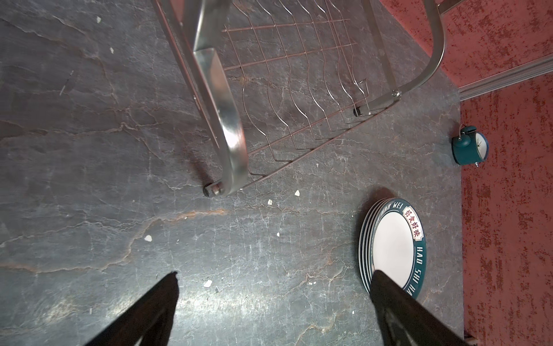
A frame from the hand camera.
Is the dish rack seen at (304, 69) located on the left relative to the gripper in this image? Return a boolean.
False
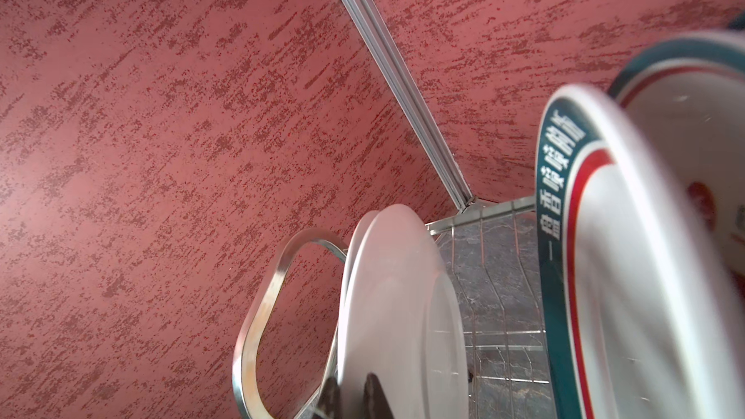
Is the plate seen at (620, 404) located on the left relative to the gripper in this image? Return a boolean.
False
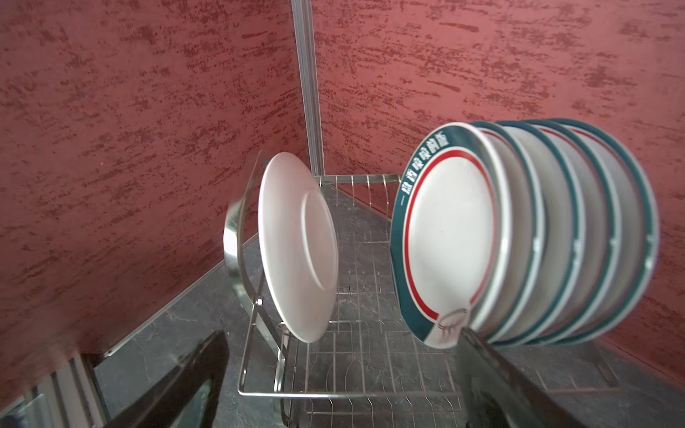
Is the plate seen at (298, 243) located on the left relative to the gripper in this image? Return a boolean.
True
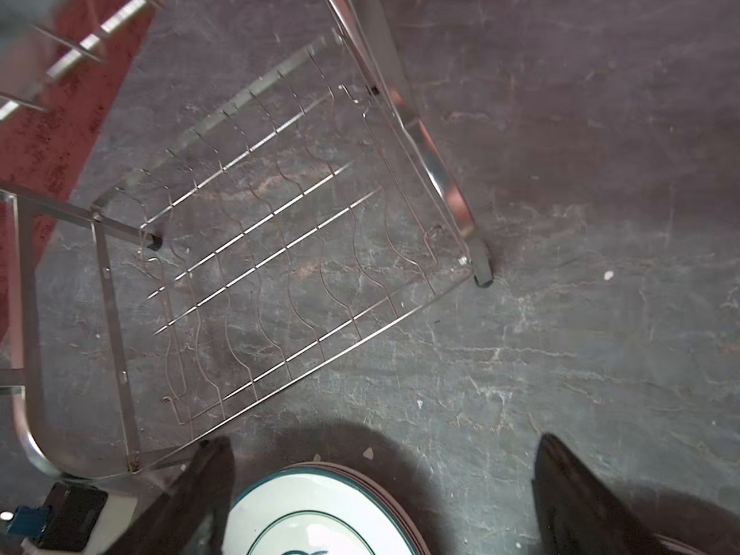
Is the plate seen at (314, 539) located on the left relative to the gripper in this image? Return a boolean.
True
